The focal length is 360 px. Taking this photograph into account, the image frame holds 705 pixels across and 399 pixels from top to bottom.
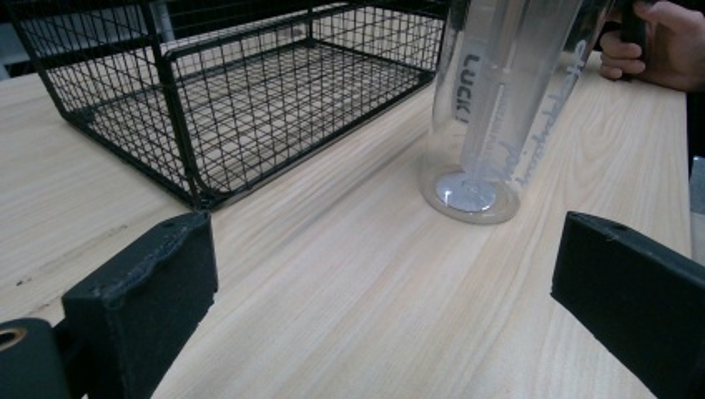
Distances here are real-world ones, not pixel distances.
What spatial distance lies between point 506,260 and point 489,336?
0.055 meters

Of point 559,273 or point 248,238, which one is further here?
point 248,238

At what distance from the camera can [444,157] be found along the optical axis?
8.61 inches

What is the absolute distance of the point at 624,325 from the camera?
0.073 metres

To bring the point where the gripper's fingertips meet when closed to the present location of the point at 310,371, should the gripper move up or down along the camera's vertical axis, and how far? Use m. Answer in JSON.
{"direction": "down", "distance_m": 0.069}

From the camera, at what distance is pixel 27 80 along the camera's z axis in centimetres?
39.3

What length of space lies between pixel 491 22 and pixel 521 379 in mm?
162

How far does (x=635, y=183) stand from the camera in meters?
0.276

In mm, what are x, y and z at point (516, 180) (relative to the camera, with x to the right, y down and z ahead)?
(96, -11, 211)

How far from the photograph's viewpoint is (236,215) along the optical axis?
236 millimetres

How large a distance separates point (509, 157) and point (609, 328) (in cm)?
13.7

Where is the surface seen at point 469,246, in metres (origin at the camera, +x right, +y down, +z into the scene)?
(0.071, 0.029, 0.220)

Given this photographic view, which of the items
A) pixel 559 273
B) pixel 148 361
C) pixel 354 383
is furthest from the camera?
pixel 354 383

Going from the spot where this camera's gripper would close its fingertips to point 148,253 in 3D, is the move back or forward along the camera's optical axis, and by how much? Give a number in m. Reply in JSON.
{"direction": "back", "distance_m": 0.048}

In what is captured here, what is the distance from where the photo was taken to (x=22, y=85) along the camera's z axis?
382 millimetres

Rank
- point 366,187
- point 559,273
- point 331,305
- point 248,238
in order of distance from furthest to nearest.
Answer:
point 366,187 → point 248,238 → point 331,305 → point 559,273

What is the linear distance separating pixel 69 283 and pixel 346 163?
0.189 m

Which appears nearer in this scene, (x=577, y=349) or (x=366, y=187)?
(x=577, y=349)

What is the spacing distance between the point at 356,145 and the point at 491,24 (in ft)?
0.518

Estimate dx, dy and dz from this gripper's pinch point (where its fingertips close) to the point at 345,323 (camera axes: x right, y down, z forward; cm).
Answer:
(-1.3, 5.4, 6.5)

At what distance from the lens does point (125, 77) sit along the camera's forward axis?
0.394 metres

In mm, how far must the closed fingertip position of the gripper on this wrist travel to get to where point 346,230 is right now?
117

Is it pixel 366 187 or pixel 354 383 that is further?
pixel 366 187

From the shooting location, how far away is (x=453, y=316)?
0.183m

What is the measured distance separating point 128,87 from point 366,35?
34.1cm

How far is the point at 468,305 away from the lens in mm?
188

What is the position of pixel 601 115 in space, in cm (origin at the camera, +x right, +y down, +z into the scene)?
(25.5, -8.7, 36.8)
